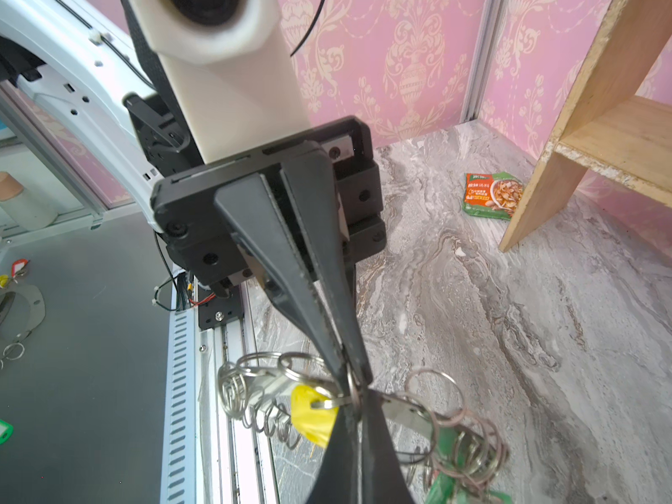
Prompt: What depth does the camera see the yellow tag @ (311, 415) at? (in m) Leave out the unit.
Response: 0.129

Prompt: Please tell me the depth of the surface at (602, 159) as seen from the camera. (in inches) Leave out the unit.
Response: 12.2

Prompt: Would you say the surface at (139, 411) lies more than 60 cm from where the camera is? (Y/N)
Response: N

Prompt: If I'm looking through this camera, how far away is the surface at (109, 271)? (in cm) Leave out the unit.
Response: 59.1

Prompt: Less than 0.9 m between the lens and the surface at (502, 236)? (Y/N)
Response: Y

